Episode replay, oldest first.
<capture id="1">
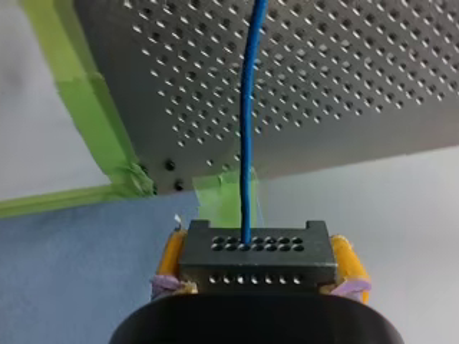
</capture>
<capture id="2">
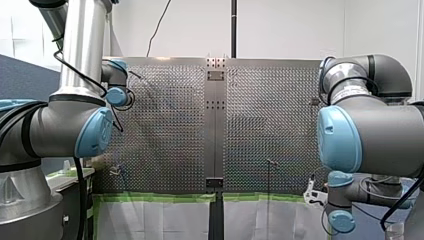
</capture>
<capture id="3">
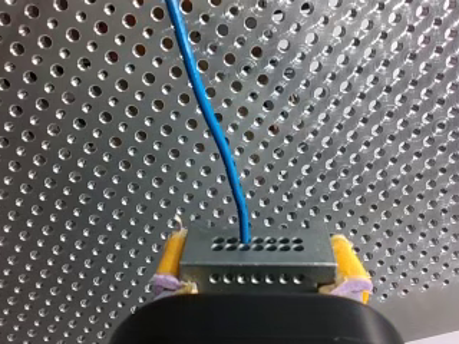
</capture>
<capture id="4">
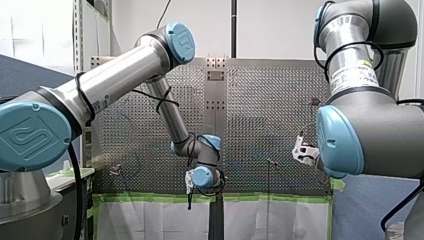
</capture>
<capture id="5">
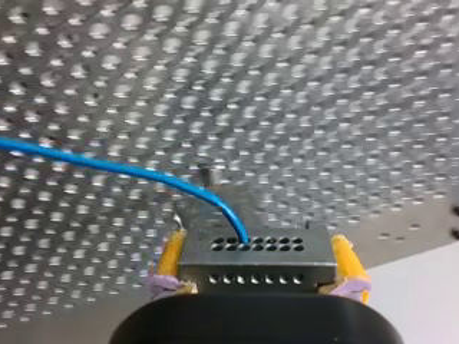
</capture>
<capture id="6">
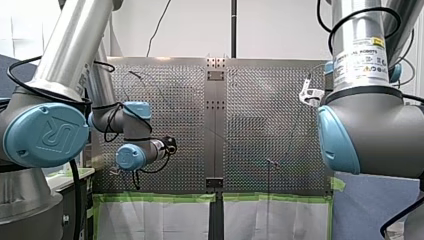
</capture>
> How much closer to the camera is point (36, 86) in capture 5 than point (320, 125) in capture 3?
48 millimeters
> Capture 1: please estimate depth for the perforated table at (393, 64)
383 millimeters
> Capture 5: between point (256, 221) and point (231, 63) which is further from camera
point (256, 221)
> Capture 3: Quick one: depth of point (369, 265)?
384 millimeters
